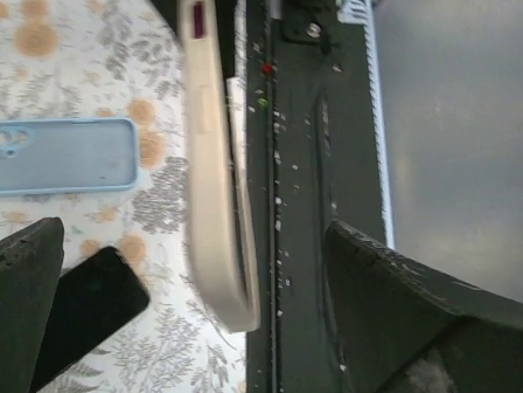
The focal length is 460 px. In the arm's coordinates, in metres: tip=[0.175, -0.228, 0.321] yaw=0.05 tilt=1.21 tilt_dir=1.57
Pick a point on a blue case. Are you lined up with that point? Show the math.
Blue case: at (61, 156)
Spot straight below the gripper: (190, 231)
Offset right in the picture ≈ -0.101 m
Offset up in the picture ≈ 0.138 m
Picture right, in the arm's axes = (cos(yaw), sin(yaw)) = (cos(0.05), sin(0.05)) = (0.999, 0.050)
Picture up, in the arm's axes = (-sin(yaw), cos(yaw)) = (-0.050, 0.999)
Move = offset right × picture right + offset up × picture up = -0.101 × (0.999, 0.050) + 0.138 × (-0.050, 0.999) = (-0.108, 0.133) m
New position = tip + move = (0.175, -0.228) + (-0.108, 0.133) = (0.067, -0.095) m
Length of the move = √((-0.108)² + 0.133²) = 0.171 m
Lined up (within 0.02 m)? 0.171 ≥ 0.02, so no
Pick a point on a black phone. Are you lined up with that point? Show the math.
Black phone: at (99, 296)
Spot straight below the gripper: (190, 231)
Offset right in the picture ≈ -0.052 m
Offset up in the picture ≈ 0.002 m
Picture right, in the arm's axes = (cos(yaw), sin(yaw)) = (cos(0.05), sin(0.05)) = (0.999, 0.050)
Picture up, in the arm's axes = (-sin(yaw), cos(yaw)) = (-0.050, 0.999)
Move = offset right × picture right + offset up × picture up = -0.052 × (0.999, 0.050) + 0.002 × (-0.050, 0.999) = (-0.052, -0.001) m
New position = tip + move = (0.175, -0.228) + (-0.052, -0.001) = (0.123, -0.229) m
Length of the move = √((-0.052)² + (-0.001)²) = 0.052 m
Lined up (within 0.02 m)? 0.052 ≥ 0.02, so no
